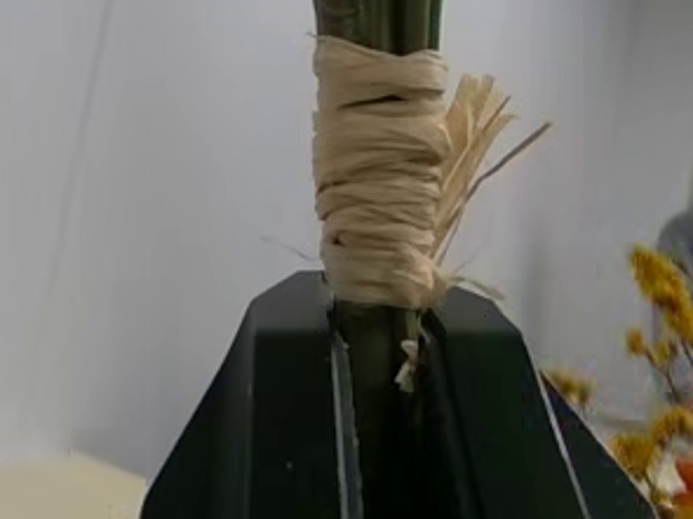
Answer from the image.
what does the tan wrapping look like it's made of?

It looks like raffia or a similar dry plant fiber.

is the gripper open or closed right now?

It's closed around the green stem-like piece.

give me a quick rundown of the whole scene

Dark gripper jaws are holding a green stem-like piece wrapped in tan fibrous strips, with loose ends sticking out to the right. Behind it is a plain pale background, with blurry yellow flowers at the right edge. A cream-coloured surface shows in the lower left corner.

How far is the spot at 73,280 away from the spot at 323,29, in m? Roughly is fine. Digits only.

0.77

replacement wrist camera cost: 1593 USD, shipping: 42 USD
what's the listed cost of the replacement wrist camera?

1593 USD

